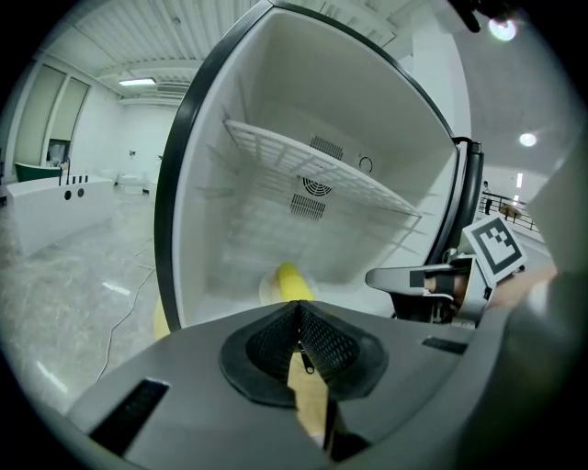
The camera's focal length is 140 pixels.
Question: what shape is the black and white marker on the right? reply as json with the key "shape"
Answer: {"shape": "square"}

Question: What depth would a depth sensor at the camera report for pixel x=180, y=292?
Answer: roughly 11.8 centimetres

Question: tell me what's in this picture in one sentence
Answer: a gripper is in front of an open white fridge with a wire shelf and something yellow at the bottom, in a bright room with a shiny floor.

Question: Pixel x=244, y=304 closer than the round vent @ x=316, y=186? Yes or no?
Answer: yes

